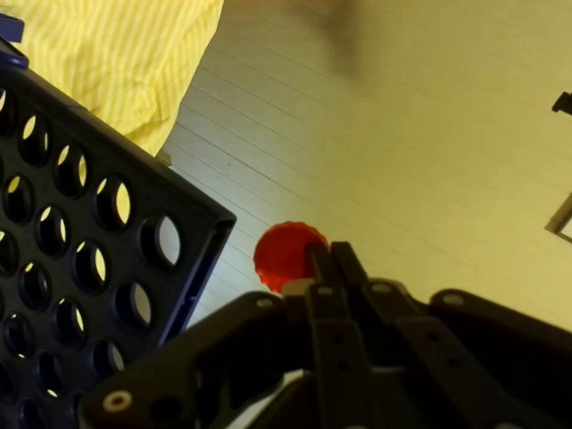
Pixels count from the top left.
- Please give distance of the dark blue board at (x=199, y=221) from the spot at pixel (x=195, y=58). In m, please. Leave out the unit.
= 0.301
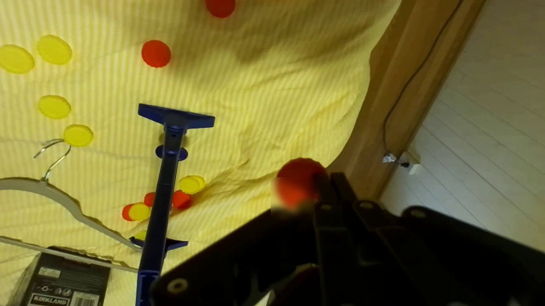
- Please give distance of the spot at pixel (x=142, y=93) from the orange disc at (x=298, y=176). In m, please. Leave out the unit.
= 0.296
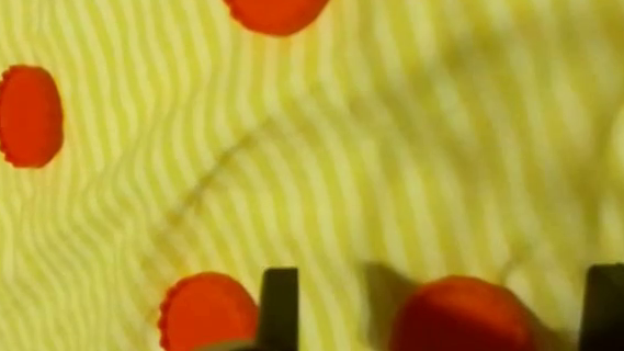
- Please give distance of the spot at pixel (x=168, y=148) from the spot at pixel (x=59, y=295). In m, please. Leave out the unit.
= 0.069
